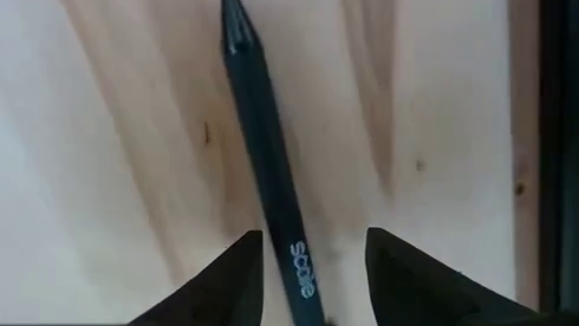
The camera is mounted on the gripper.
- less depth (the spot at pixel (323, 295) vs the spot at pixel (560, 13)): the spot at pixel (560, 13)
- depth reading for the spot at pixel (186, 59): 4 in
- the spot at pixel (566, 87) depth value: 4 in
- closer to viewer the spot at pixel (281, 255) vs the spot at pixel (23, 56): the spot at pixel (23, 56)
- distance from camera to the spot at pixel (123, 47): 4 in
